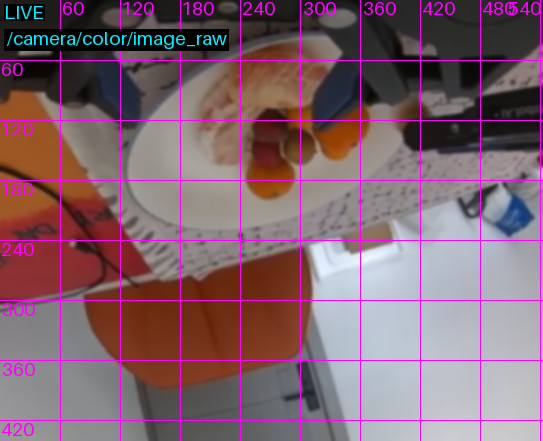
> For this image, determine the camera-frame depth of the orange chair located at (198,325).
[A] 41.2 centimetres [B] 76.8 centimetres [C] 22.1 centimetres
B
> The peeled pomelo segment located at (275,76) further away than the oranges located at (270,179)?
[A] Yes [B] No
B
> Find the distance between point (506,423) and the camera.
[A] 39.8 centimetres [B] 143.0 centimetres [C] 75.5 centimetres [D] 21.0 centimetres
B
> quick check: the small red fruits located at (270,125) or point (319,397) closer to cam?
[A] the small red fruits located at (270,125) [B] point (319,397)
A
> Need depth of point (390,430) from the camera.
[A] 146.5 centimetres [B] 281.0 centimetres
A
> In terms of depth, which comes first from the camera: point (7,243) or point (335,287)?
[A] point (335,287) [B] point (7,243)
B
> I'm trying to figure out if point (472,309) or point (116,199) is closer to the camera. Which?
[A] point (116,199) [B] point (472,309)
A
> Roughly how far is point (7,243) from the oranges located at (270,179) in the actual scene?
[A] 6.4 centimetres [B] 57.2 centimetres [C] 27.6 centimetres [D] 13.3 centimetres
C
